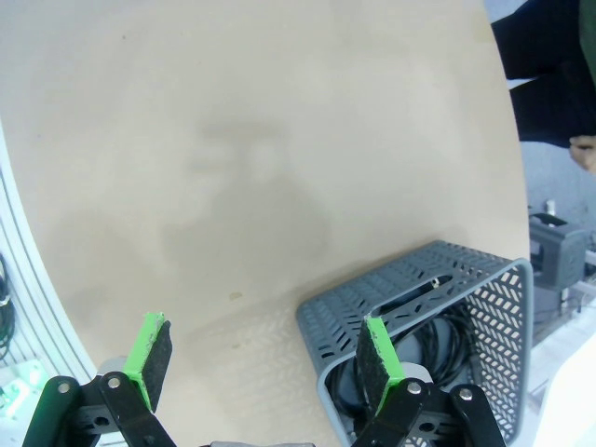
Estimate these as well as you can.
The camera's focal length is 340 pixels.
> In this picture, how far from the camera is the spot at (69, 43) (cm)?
Around 25.3 cm
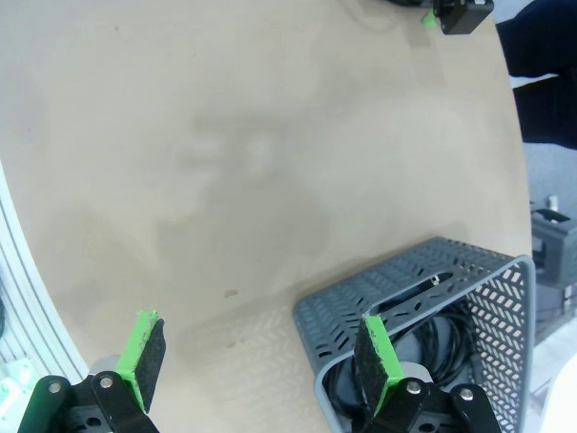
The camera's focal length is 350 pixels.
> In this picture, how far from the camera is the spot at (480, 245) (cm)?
Around 38.2 cm
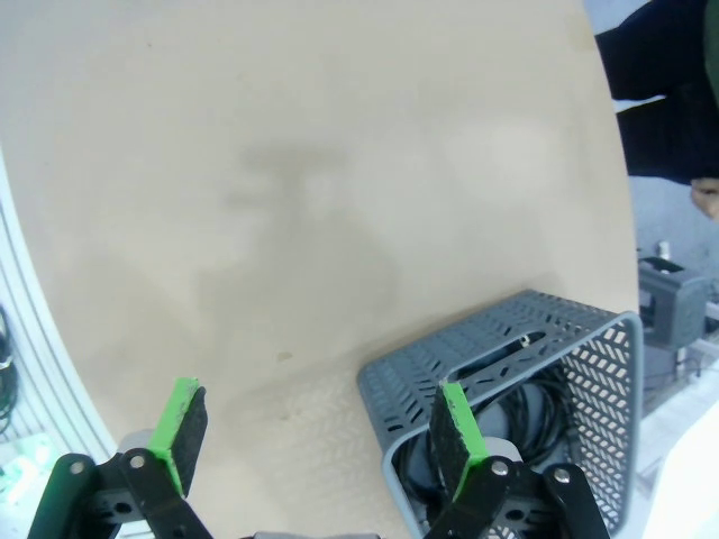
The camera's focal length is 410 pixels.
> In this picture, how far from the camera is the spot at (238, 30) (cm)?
Around 27.8 cm
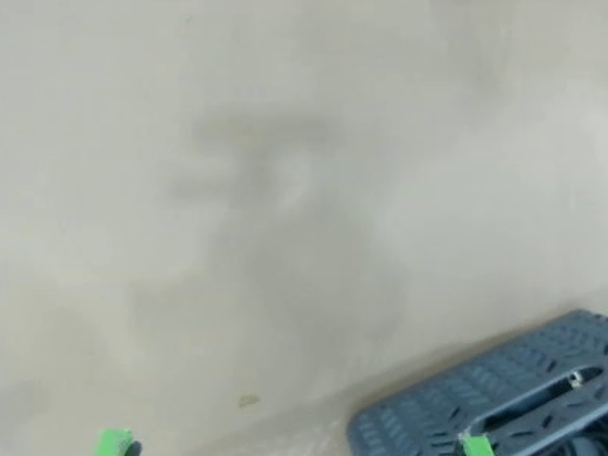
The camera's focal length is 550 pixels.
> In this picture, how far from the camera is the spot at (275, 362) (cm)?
Around 32.5 cm
